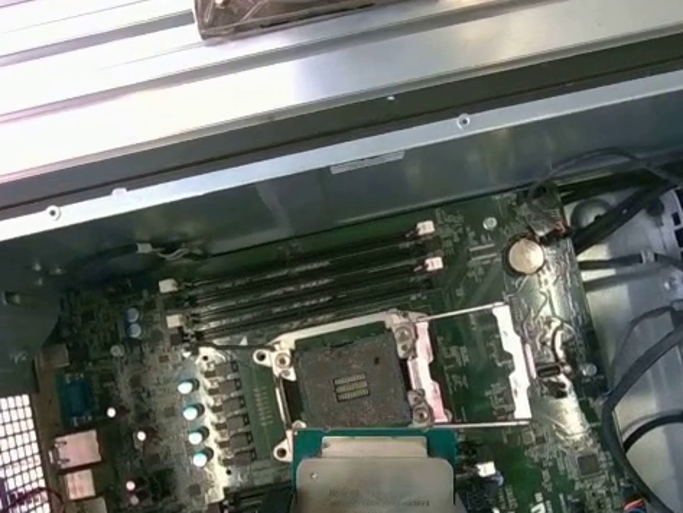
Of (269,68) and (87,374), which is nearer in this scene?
(87,374)

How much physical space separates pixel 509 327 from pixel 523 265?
0.036 metres

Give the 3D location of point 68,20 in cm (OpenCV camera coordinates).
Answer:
(-18.0, -15.5, 38.4)

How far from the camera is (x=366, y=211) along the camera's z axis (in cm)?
32.3

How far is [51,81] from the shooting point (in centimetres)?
37.8

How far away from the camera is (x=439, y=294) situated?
0.331m

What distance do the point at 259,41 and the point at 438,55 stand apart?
4.58 inches

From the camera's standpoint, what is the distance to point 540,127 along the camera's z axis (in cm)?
20.7

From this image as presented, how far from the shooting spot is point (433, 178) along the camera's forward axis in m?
0.282

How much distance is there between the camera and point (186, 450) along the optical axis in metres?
0.321

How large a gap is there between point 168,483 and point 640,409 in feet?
0.916

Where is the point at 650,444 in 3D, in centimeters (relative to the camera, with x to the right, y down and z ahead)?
(18.3, 11.1, 33.0)

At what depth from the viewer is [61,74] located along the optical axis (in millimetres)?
379

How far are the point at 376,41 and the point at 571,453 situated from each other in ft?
0.916

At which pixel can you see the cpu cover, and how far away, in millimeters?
[474,363], 325 millimeters

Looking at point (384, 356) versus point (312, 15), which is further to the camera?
point (312, 15)

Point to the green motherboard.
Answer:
(126, 372)

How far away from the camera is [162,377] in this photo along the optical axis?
32.7 centimetres
